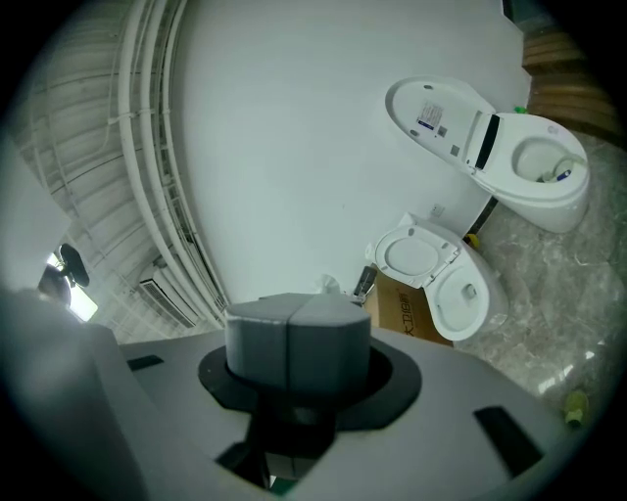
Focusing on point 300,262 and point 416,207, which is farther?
point 300,262

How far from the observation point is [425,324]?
80.6 centimetres

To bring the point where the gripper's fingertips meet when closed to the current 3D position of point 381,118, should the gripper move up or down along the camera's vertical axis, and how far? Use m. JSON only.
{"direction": "up", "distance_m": 0.738}

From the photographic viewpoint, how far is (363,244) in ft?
3.62

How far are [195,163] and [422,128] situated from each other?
1.64m

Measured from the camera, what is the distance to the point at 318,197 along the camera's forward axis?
3.164 feet

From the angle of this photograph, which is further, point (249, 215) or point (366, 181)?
point (249, 215)

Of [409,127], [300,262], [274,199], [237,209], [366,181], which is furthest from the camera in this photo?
[300,262]

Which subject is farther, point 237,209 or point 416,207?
point 237,209

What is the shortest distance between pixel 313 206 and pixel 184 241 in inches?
60.63

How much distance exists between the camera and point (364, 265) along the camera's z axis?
122.8 centimetres

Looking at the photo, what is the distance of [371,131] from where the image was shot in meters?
0.64

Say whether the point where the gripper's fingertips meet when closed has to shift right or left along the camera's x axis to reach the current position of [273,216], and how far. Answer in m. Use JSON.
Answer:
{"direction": "left", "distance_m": 0.313}

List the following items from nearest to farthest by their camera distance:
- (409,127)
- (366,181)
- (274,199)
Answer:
1. (409,127)
2. (366,181)
3. (274,199)

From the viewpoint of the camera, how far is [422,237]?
0.62 meters

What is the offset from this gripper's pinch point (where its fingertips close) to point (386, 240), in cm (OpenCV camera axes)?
(38.5, -9.7, 61.2)

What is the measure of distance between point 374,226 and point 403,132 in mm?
611

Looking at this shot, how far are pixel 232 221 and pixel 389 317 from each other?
58.95 inches

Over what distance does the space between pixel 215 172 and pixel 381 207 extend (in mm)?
1309

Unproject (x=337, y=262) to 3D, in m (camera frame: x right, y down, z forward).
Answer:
(0.210, 0.123, 1.281)

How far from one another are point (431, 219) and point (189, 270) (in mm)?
2414

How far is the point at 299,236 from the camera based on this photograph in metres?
1.21

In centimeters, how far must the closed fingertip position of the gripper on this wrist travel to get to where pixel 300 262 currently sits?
129.6

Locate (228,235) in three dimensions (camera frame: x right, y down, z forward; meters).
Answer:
(-0.884, -0.140, 1.411)

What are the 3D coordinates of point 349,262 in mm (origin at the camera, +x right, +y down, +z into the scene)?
(308, 121, 1250)

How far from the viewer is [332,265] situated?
131.7cm

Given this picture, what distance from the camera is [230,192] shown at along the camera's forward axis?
1091mm
